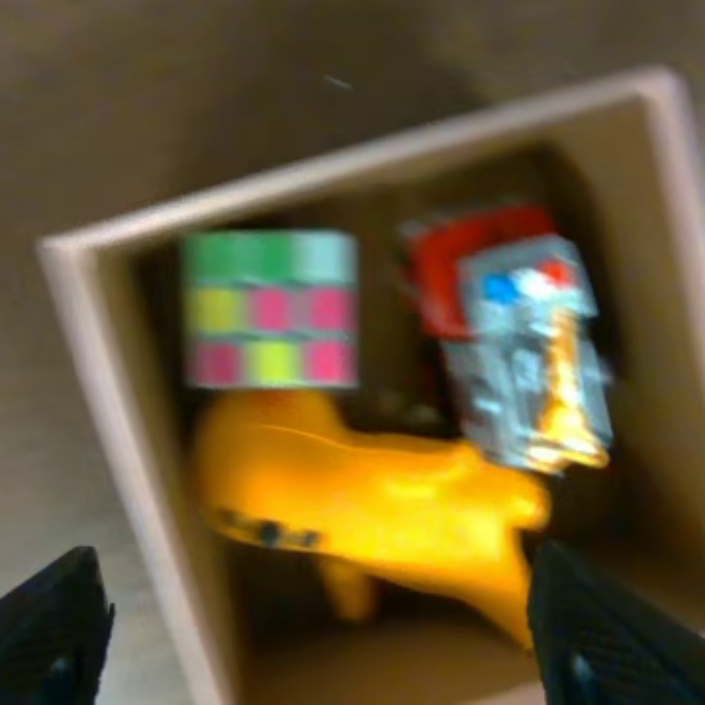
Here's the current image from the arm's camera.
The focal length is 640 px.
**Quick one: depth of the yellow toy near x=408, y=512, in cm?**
Around 23.6 centimetres.

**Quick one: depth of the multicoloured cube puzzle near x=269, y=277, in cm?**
Around 22.6 centimetres.

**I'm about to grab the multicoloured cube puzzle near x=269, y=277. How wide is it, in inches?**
2.3 inches or so.

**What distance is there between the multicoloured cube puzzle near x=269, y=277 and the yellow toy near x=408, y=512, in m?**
Approximately 0.100 metres.

